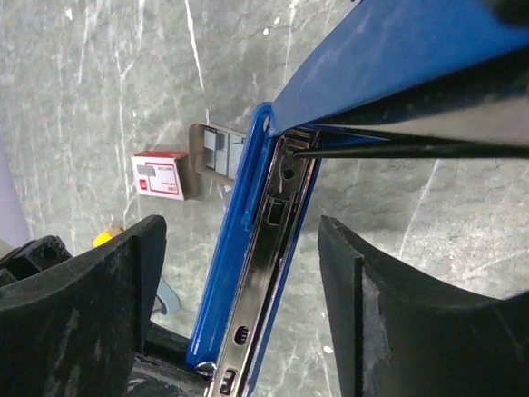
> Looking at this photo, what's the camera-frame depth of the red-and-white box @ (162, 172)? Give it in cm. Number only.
33.9
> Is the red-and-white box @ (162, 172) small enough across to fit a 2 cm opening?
No
